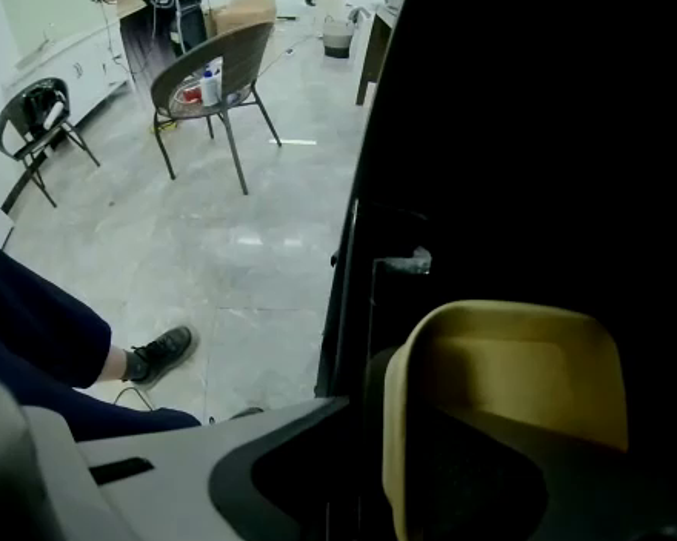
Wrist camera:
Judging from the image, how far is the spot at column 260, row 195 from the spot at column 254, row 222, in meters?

0.153 m.

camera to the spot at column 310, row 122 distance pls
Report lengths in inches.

54.0 in.

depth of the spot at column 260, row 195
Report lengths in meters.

1.033 m.

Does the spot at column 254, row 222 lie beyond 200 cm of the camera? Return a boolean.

False

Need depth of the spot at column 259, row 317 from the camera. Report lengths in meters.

0.776 m.

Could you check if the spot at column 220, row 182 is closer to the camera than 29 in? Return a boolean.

False

